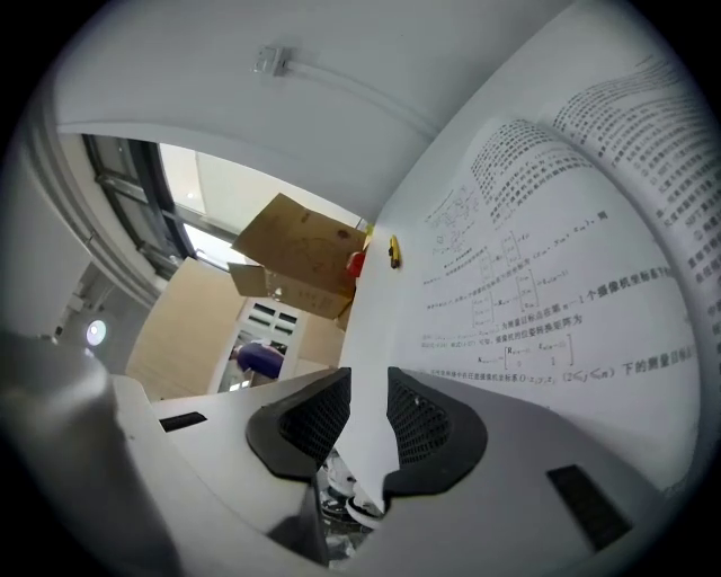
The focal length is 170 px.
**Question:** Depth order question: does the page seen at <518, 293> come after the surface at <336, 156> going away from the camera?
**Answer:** No.

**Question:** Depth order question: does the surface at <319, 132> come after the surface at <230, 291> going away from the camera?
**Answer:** No.

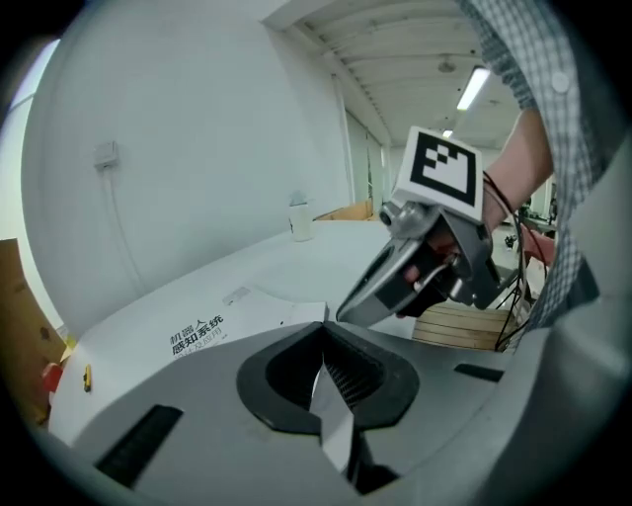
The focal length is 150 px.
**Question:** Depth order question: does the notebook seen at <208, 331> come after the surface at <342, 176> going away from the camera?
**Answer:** No.

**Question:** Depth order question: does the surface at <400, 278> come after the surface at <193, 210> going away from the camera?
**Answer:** No.

